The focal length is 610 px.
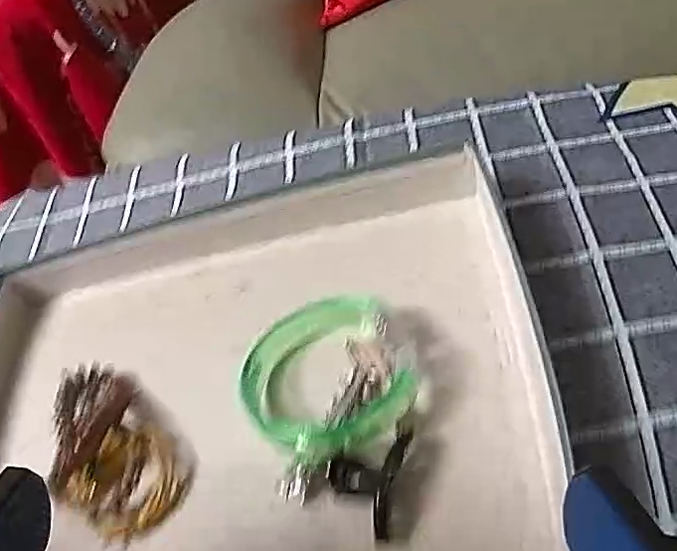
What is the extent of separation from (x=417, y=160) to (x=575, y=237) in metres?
0.085

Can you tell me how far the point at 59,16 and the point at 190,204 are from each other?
552mm

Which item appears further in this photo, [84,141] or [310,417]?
[84,141]

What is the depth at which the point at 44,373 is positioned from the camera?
31.3 centimetres

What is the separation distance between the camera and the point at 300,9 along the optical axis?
786mm

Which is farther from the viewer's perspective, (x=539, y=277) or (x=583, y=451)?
(x=539, y=277)

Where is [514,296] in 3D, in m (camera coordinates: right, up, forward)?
(0.073, -0.008, 0.247)

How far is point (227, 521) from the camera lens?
0.745 feet

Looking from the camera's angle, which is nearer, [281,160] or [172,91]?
[281,160]

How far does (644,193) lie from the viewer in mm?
280

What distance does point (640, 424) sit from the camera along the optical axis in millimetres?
208

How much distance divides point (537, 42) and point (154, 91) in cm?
41.6

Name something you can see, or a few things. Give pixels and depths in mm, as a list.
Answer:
- tray [506, 258]: 250 mm

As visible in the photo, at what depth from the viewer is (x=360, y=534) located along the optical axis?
0.210 m

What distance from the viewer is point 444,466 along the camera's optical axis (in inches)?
8.66

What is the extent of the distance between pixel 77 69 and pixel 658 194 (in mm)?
737

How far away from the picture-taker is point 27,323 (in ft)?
1.135

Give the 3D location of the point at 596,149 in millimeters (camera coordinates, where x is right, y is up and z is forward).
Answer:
(142, 69, 310)
